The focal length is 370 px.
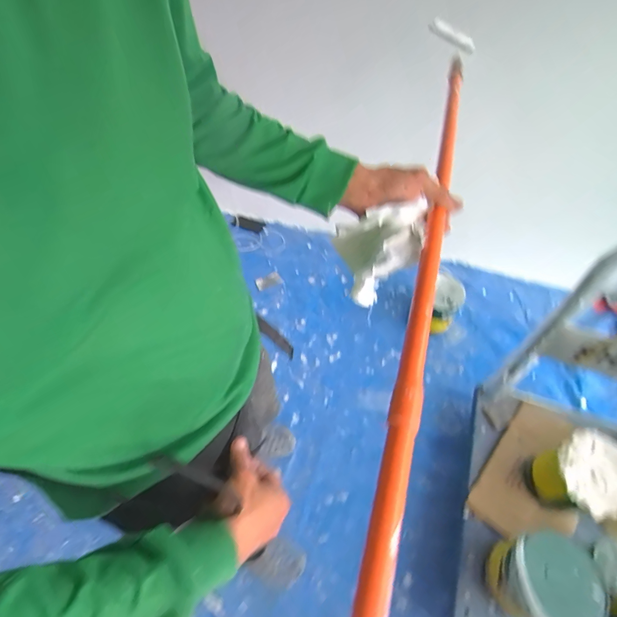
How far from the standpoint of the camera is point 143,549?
11.53 inches

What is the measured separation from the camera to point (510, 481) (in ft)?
3.604

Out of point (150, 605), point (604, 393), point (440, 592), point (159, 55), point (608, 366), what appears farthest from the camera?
point (604, 393)

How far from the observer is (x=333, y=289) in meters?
1.672

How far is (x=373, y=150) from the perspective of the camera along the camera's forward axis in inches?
28.09

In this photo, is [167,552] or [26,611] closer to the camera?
[26,611]

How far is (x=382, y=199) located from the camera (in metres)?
0.420

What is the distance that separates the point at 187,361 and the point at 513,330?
1.469m

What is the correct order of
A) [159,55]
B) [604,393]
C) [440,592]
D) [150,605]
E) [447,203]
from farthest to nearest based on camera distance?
1. [604,393]
2. [440,592]
3. [447,203]
4. [150,605]
5. [159,55]

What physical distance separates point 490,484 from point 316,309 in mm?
883

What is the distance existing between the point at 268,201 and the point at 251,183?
1547 millimetres

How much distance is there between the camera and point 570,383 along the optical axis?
1.365 metres

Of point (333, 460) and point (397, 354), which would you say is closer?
point (333, 460)

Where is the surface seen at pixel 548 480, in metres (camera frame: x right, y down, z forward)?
(0.671, 0.483, 1.038)

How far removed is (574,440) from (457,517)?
1.405ft

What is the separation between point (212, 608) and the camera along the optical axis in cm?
100.0

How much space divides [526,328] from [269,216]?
1.280m

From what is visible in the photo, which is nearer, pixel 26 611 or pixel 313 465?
pixel 26 611

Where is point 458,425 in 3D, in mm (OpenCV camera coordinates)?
(524, 410, 1300)

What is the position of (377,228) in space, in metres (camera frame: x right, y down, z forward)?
(0.079, -0.091, 0.422)

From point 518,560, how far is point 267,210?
65.75 inches

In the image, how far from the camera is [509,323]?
1505 millimetres

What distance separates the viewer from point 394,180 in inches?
16.31
